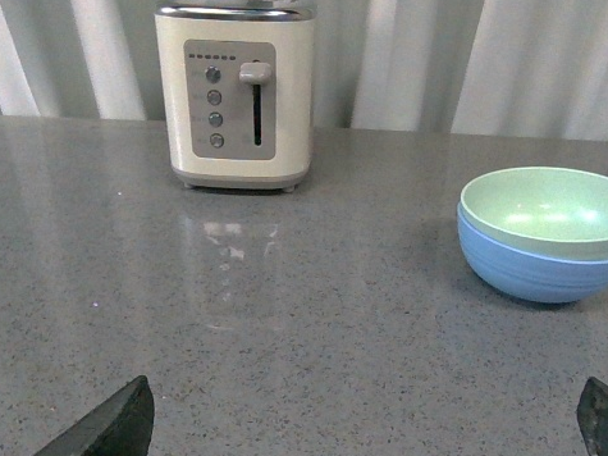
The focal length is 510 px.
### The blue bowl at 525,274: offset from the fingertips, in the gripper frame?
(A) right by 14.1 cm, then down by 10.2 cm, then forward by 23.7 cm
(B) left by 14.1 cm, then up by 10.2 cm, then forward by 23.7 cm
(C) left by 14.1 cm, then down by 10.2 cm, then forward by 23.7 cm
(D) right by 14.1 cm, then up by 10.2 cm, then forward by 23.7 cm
A

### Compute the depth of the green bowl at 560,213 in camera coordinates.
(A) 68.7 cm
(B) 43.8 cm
B

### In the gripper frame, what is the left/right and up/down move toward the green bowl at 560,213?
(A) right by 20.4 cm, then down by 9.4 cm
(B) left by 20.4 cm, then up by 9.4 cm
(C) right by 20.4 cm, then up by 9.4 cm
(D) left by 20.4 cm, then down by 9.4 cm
A

